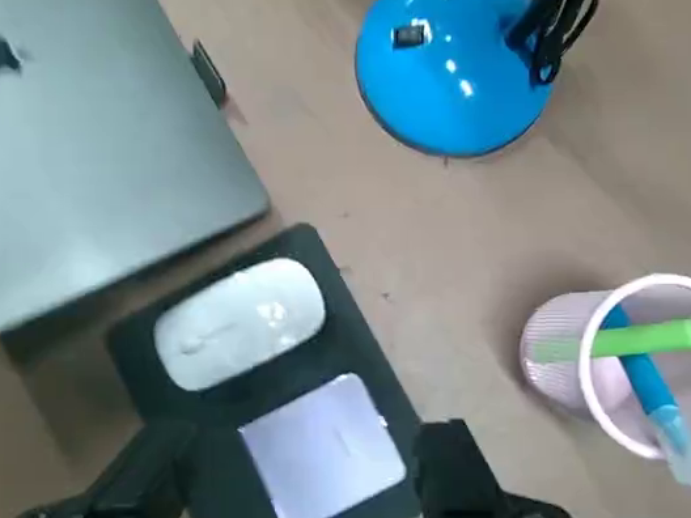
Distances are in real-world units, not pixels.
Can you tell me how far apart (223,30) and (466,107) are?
0.182 meters

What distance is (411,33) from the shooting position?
0.326 meters

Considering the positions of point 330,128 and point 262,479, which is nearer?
point 262,479

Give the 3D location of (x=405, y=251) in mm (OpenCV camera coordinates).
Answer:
(40, -5, 346)

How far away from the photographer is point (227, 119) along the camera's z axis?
0.358 meters

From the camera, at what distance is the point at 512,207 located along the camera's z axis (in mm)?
350

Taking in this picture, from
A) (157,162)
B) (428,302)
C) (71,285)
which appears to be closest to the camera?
(71,285)

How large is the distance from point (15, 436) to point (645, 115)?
48.6 cm

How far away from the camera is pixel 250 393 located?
0.334 metres

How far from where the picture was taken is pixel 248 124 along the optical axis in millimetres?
358

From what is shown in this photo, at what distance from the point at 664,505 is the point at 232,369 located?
0.962 ft

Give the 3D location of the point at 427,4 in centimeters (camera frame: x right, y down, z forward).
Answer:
(5.6, -17.4, 35.0)

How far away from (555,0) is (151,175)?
10.02 inches

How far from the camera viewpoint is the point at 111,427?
332 mm

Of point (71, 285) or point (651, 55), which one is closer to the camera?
point (71, 285)

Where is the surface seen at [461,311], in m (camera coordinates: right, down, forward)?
(0.078, 0.036, 0.341)

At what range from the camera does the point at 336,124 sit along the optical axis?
357 millimetres

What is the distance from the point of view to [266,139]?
1.169 feet

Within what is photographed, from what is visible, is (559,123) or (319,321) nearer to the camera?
(319,321)

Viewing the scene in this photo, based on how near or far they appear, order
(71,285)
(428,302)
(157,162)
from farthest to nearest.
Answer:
(428,302), (157,162), (71,285)

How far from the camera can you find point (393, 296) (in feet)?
1.123

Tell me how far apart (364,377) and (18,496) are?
0.796 feet

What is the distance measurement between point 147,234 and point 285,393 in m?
0.134
